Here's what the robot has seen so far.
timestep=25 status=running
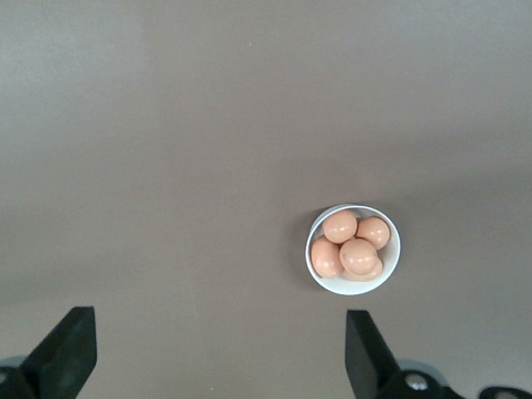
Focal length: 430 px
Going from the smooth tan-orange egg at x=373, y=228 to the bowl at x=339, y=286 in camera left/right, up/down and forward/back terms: 1.6 in left, 2.9 in down and 0.4 in forward.
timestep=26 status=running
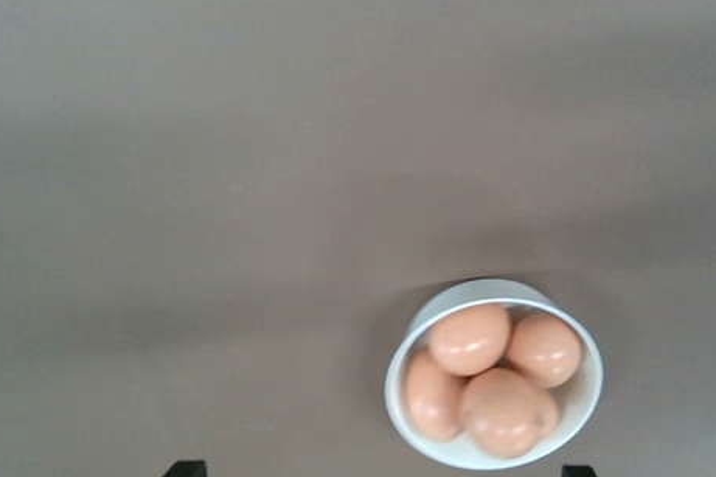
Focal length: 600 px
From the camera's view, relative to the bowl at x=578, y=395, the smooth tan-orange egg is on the left.
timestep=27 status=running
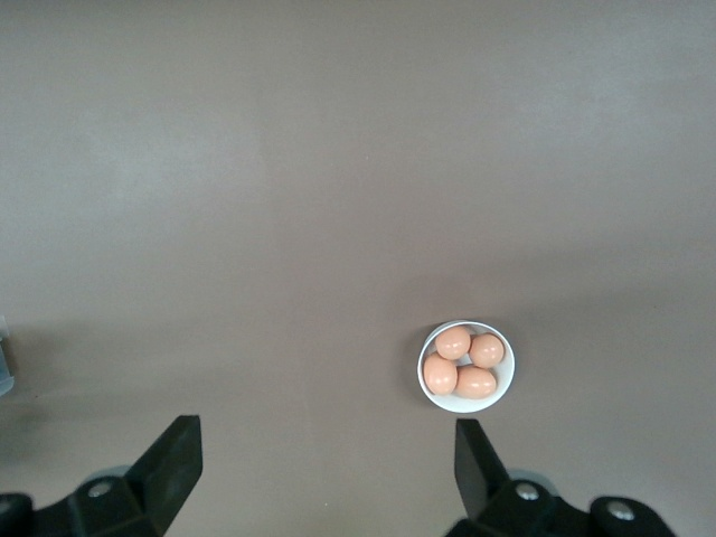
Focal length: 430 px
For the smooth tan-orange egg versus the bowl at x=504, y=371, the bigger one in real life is the bowl.
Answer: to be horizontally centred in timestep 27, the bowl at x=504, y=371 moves left.
